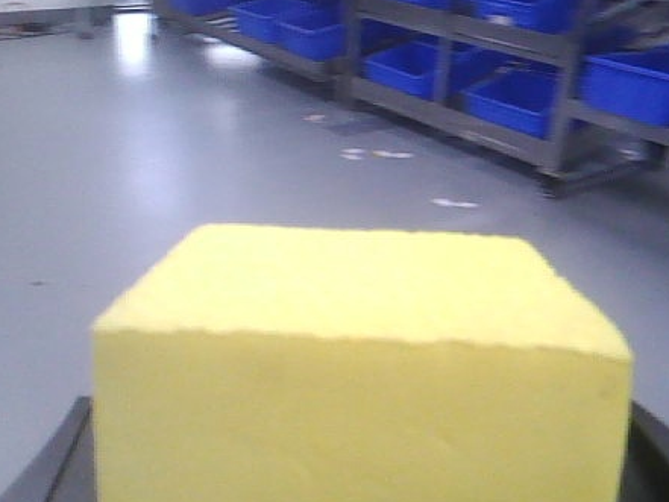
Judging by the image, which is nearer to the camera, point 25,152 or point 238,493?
point 238,493

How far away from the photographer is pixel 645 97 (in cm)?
238.7

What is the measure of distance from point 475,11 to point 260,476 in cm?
322.5

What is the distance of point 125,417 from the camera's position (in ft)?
0.254

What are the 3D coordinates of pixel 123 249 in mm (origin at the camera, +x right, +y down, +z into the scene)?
(-662, -5, 2384)

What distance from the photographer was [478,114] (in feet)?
10.114

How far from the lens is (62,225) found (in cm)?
253.7

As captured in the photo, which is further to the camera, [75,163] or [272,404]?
[75,163]

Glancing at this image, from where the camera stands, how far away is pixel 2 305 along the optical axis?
2.070 meters

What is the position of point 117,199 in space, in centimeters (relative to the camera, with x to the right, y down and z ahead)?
(-78.1, -18.7, 273.1)

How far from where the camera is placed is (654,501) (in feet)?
0.307

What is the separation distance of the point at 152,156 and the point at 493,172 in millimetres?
1390

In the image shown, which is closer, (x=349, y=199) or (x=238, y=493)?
(x=238, y=493)

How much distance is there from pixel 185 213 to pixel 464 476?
261.1cm

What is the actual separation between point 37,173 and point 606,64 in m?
2.117

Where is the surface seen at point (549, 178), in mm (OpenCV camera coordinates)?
(819, -278, 2850)

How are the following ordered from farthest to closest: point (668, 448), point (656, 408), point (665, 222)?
1. point (665, 222)
2. point (656, 408)
3. point (668, 448)

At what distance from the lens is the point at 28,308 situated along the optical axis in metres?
2.061

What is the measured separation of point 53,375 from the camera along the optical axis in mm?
1799

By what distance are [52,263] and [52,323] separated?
0.361 meters

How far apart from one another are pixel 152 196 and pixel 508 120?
55.19 inches

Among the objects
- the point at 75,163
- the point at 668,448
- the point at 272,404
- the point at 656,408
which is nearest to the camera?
the point at 272,404

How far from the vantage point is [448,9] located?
3.095 metres
